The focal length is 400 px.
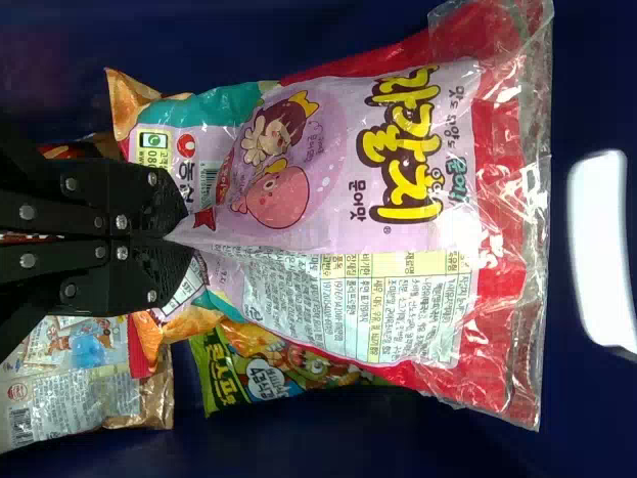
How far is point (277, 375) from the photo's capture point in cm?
25.9

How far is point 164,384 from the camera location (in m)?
0.256

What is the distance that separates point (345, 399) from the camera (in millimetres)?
256

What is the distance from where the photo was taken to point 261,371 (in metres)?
0.258

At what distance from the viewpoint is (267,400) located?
265 millimetres

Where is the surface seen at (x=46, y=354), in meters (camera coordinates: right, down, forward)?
(-0.158, 0.067, 0.235)

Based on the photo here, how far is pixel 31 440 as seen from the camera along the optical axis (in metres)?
0.231

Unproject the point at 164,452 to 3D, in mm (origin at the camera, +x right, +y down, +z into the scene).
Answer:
(-84, 117, 222)

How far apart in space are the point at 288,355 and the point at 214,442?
6.4cm

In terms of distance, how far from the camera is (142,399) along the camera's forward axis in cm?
24.9

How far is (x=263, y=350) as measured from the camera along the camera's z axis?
0.839ft

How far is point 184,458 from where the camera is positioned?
21.4 cm

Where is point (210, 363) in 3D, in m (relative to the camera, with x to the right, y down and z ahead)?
(-0.069, 0.080, 0.259)

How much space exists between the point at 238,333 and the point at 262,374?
0.103 ft

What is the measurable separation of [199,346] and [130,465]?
0.240 ft
